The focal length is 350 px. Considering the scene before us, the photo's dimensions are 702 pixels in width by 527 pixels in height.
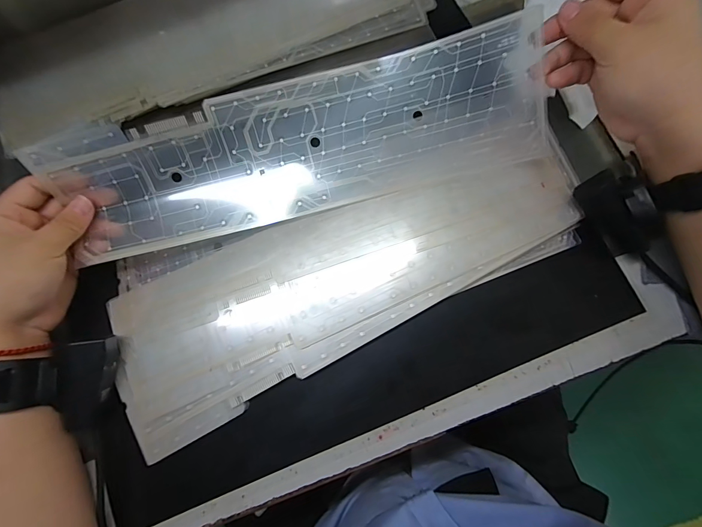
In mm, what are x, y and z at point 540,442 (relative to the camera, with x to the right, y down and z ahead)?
(268, 253, 488)

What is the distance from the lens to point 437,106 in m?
0.30

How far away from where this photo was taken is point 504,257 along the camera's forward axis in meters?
0.30

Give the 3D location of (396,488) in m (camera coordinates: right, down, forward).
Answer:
(0.054, 0.266, 0.409)

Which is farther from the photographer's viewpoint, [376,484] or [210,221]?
[376,484]

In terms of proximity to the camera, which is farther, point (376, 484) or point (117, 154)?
point (376, 484)

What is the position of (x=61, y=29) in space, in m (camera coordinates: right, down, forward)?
(-0.299, -0.241, 0.357)

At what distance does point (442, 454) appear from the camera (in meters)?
0.45

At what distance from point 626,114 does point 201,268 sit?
356 millimetres

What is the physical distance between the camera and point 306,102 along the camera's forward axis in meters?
0.30

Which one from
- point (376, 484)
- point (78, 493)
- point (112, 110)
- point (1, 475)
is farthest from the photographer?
point (376, 484)

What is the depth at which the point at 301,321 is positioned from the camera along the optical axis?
29.5cm

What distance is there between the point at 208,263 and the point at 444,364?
8.96 inches

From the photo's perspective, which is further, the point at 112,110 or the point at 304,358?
the point at 112,110

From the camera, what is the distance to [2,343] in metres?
0.25

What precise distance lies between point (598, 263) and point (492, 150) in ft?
0.46

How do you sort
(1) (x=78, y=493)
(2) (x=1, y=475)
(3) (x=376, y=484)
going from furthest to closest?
(3) (x=376, y=484) → (1) (x=78, y=493) → (2) (x=1, y=475)

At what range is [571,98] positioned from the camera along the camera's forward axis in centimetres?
33.8

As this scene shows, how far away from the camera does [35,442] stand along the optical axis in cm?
25.1

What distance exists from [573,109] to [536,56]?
0.10 m

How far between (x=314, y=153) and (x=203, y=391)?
225mm

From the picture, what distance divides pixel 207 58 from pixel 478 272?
1.093ft

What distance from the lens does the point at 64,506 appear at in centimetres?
25.9
